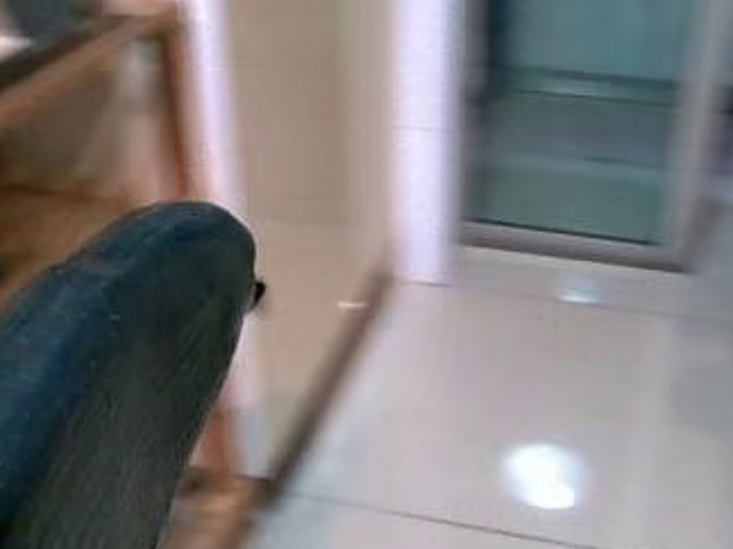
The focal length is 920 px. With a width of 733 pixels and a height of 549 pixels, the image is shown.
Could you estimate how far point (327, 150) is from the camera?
1005mm

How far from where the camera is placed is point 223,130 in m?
0.791

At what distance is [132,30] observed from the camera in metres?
0.687

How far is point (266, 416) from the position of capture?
0.971m

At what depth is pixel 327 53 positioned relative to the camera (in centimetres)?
95.7

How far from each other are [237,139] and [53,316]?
2.471 ft

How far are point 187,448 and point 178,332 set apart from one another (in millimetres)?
15

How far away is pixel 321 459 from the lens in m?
1.095

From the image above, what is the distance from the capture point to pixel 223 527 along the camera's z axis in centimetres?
97.1

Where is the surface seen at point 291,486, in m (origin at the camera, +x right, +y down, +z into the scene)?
(-0.080, 0.232, 1.067)

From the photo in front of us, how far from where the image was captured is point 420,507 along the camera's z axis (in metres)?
1.039

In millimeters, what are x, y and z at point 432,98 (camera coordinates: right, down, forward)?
(88, -235, 1208)

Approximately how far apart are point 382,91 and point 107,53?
20.84 inches

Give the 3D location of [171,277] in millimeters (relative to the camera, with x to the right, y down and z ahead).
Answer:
(-17, 0, 85)

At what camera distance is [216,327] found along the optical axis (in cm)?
10.0
